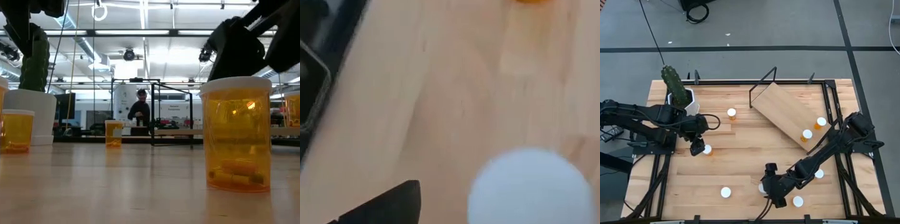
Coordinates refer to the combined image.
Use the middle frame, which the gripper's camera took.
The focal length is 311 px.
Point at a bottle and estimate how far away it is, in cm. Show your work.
Pixel: (532, 211)
Edge pixels: (467, 215), (595, 215)
Size in the image = 595 − 467 = 128 px
Actual size ≈ 4.4 cm
Depth = focal length × actual size ÷ size in the image = 311 × 4.4 ÷ 128 = 10.7 cm
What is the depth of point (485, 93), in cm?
19.5
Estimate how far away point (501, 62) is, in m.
0.202
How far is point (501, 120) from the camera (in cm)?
18.8
